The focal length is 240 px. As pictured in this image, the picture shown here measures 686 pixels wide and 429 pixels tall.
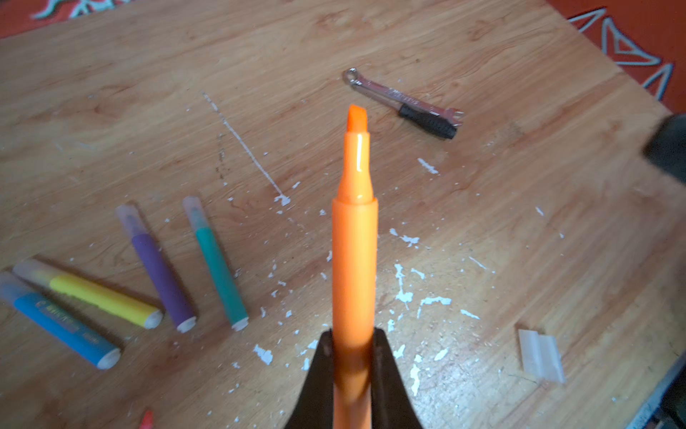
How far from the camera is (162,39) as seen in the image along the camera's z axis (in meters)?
0.33

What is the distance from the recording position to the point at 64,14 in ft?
1.11

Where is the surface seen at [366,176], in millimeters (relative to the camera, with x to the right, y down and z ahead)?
(5, -8, 74)

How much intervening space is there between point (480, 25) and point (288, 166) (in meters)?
0.37

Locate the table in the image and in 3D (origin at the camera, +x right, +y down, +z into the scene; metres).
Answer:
[483, 56], at (0.201, -0.210, 0.362)

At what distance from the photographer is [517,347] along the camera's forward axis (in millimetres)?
236

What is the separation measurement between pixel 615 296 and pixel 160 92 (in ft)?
1.87

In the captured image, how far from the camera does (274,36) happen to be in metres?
0.34

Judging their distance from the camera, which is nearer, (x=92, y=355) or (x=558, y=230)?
(x=92, y=355)

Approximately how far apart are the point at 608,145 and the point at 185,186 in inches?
21.16

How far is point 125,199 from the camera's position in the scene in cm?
25.3

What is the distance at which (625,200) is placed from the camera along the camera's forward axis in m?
0.30

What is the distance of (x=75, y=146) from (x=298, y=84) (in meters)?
0.26

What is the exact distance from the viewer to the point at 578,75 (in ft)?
1.20

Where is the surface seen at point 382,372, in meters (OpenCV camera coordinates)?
(0.010, 0.046, 0.071)

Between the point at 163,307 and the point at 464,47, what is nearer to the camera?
the point at 163,307

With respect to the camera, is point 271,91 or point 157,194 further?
point 271,91

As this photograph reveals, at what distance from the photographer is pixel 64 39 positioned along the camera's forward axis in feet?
1.03
